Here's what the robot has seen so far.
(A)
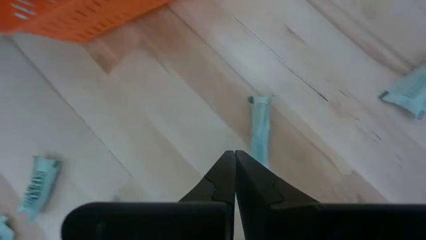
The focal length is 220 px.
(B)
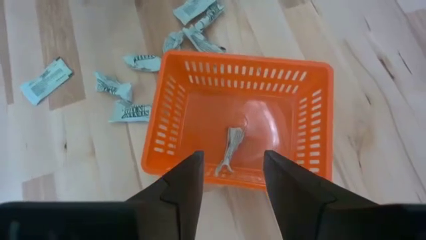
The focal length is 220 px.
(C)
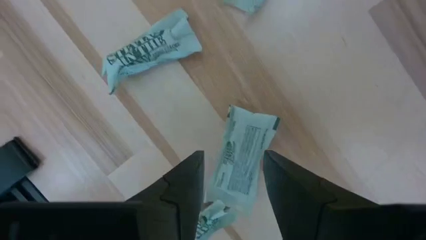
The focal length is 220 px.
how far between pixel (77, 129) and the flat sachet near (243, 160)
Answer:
11.0 centimeters or so.
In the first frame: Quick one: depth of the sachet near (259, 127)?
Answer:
It's about 16.9 centimeters away.
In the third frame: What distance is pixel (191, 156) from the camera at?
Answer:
Roughly 9.7 centimeters from the viewpoint.
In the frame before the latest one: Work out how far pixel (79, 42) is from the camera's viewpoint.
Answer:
Approximately 28.0 centimeters.
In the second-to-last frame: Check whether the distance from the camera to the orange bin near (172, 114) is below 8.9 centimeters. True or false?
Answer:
False.
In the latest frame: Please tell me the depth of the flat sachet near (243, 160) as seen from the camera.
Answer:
Roughly 12.3 centimeters from the viewpoint.
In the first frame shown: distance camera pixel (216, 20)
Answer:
The camera is 17.7 centimeters from pixel (216, 20).
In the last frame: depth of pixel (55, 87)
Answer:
13.8 centimeters from the camera.
